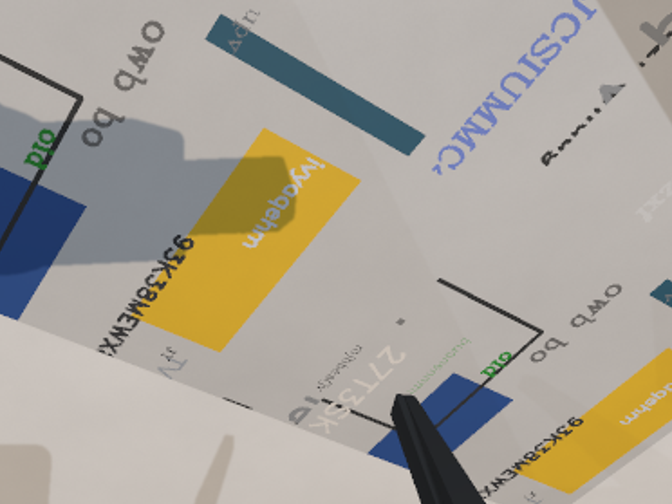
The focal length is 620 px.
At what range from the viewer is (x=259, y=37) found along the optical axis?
0.508ft

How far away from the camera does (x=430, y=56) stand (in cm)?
17.2

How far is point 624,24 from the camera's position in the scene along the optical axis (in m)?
0.18

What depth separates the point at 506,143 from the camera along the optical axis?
7.69 inches

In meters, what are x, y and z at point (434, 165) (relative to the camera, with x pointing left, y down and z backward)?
(-0.027, -0.026, -0.193)

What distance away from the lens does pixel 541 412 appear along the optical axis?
0.899ft

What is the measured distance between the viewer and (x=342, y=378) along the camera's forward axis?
23.7 centimetres

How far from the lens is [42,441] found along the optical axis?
0.22m

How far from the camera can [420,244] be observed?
20.9 cm

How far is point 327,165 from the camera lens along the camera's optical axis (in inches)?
7.21
